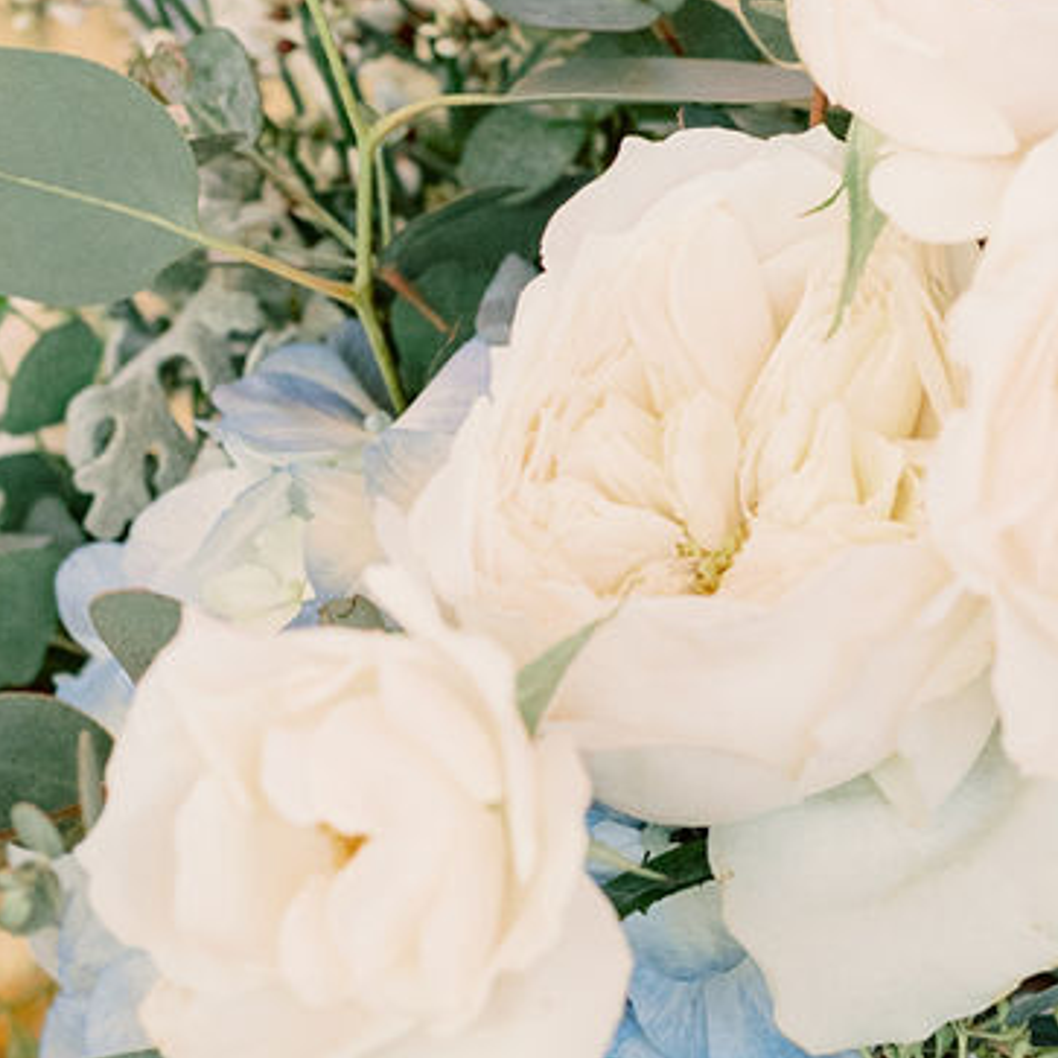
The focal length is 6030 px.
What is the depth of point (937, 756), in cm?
65.4
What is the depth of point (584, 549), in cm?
65.9
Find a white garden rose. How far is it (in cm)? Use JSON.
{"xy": [712, 488], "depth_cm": 66.1}
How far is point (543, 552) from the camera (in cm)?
66.0
